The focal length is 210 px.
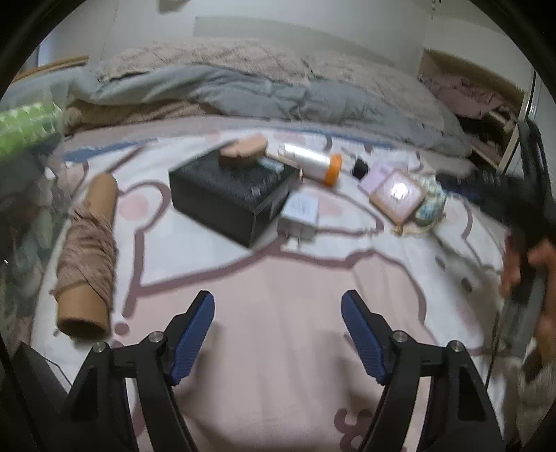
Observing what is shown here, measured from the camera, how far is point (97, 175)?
19.0cm

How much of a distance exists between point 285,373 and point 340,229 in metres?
0.157

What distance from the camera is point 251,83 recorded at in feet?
1.579

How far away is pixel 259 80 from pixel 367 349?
0.652 meters

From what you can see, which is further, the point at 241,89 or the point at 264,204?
the point at 241,89

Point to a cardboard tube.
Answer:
(84, 306)

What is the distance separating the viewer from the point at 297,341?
0.438 feet

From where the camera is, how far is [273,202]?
18.7cm

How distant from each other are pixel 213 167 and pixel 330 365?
0.631 feet

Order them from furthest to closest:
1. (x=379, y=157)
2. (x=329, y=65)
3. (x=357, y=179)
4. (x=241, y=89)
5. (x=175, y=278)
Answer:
(x=329, y=65), (x=241, y=89), (x=379, y=157), (x=357, y=179), (x=175, y=278)

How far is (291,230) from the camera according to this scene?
0.203m

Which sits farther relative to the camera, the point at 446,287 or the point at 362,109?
the point at 362,109

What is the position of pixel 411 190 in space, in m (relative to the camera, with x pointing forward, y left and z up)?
(0.256, -0.195, 0.070)

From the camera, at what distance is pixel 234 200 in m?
0.165

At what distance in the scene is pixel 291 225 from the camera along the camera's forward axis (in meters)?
0.200

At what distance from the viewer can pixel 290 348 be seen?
129 mm

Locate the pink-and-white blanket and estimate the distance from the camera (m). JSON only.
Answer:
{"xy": [278, 278], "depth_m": 0.170}

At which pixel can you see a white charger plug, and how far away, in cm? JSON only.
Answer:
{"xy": [300, 214], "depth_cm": 20.1}

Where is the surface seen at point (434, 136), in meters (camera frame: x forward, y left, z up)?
(0.646, -0.674, 0.436)

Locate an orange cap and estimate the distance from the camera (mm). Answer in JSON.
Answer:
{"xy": [333, 170], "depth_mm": 263}

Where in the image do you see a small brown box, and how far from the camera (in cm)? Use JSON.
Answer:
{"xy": [397, 198], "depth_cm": 26.6}

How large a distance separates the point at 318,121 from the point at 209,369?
2.193 feet

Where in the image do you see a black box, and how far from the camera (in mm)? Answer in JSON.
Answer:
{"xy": [232, 198], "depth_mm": 166}
